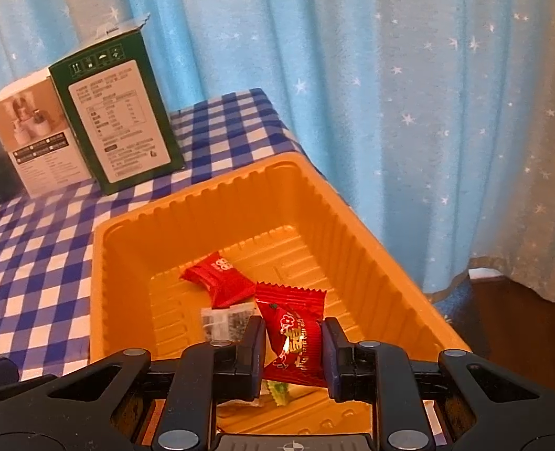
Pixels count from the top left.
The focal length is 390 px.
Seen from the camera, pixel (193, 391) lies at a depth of 7.2 centimetres.
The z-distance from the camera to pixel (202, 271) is 33.7 centimetres.
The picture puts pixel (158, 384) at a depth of 8.4 centimetres.
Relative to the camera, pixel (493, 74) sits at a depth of 70.0 centimetres.
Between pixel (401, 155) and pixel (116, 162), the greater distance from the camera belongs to pixel (401, 155).
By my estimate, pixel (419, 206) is 90.4 centimetres from the camera.
